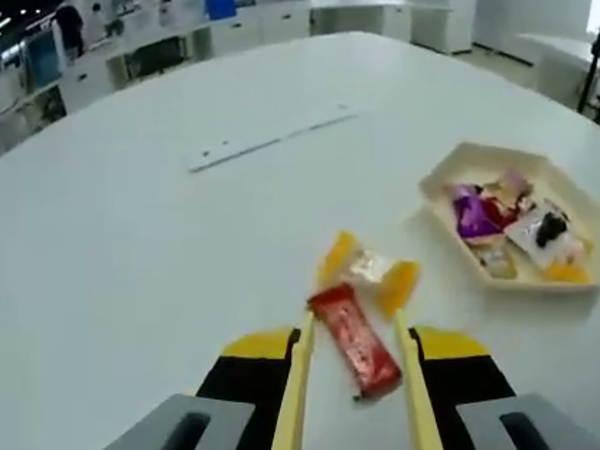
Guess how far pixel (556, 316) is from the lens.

approx. 17.7 cm

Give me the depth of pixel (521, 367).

approx. 15.9 cm

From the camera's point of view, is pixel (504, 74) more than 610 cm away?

nope

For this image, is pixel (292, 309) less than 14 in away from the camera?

yep

